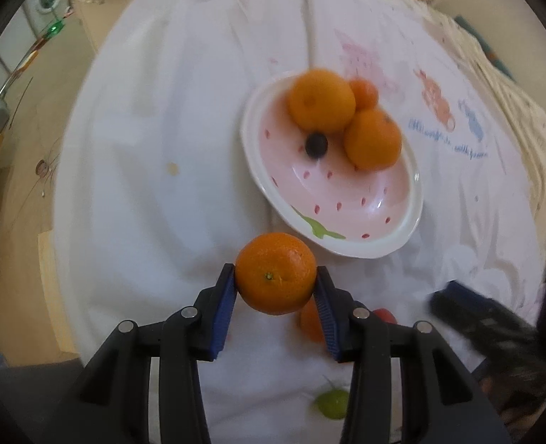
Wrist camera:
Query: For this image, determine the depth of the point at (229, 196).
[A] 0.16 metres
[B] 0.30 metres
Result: A
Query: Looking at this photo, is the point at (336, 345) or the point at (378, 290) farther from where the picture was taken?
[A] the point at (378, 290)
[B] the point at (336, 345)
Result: A
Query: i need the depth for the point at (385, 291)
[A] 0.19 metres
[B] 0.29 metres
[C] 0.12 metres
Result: A
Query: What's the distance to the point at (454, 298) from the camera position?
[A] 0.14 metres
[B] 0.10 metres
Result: B
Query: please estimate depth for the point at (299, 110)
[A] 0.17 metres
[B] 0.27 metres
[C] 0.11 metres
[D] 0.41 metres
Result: A
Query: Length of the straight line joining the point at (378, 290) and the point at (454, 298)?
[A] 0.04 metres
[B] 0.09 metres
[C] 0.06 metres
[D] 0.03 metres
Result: B
